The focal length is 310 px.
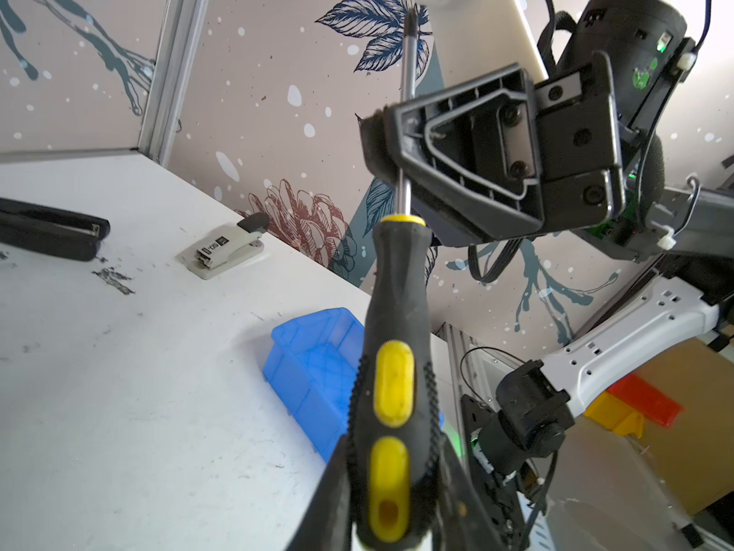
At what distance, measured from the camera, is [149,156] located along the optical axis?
2.196 feet

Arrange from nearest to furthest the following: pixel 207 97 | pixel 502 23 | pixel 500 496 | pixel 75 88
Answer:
pixel 502 23
pixel 500 496
pixel 75 88
pixel 207 97

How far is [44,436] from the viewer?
24.6 cm

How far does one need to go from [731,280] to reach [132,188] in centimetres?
81.8

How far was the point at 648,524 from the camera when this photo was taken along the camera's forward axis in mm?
511

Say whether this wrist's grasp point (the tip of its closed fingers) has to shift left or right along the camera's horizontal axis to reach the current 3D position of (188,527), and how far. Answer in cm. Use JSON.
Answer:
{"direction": "left", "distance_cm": 13.7}

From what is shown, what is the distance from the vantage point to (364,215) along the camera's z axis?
662 mm

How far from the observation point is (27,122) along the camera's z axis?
473 mm

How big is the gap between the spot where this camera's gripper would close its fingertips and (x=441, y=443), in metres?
0.018

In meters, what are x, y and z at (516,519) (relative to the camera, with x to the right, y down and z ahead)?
(0.187, 0.283, 0.376)

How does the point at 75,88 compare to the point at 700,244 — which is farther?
the point at 75,88

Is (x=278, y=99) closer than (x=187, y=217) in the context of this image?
No

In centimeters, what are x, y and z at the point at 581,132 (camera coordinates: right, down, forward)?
(9.0, -5.7, 12.2)

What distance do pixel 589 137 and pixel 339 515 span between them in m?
0.152

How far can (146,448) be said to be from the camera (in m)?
0.269

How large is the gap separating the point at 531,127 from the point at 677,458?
37.01 inches

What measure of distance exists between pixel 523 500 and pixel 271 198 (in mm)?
671

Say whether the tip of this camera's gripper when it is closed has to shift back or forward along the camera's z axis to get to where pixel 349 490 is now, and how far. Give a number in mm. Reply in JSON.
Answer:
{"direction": "back", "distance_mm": 21}

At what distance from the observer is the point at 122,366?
0.309m

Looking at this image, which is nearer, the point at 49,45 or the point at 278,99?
the point at 49,45

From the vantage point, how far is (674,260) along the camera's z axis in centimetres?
35.3

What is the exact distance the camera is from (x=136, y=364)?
1.036 ft

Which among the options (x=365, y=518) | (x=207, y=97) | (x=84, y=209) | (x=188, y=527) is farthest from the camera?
(x=207, y=97)

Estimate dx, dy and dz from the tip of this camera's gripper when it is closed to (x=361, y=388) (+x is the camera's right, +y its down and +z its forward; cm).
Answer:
(-0.8, -2.2, -1.5)

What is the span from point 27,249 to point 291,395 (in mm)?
311

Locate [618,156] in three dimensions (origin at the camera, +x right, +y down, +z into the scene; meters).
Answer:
(0.101, -0.045, 0.116)
